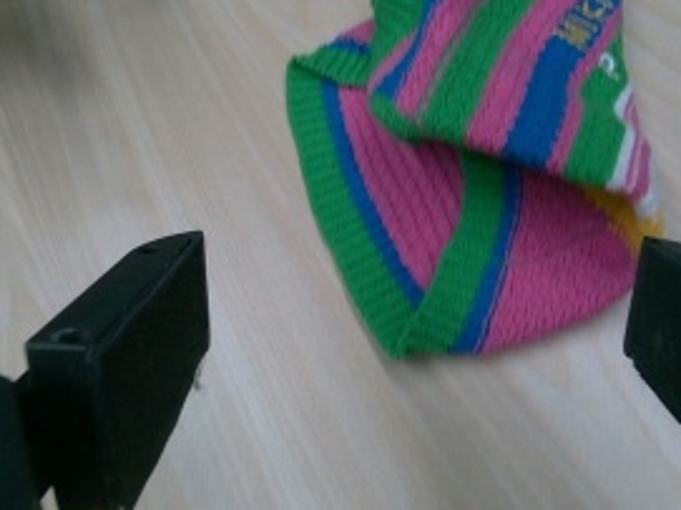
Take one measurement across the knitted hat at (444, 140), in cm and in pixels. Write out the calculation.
Physical size ~ 13.3 cm
Opposite edges: (303, 165), (633, 109)
Size in pixels = sqrt((633 - 303)**2 + (165 - 109)**2) = 335 px
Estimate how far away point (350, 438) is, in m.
0.187
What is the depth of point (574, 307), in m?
0.185
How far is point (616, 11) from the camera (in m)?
0.226
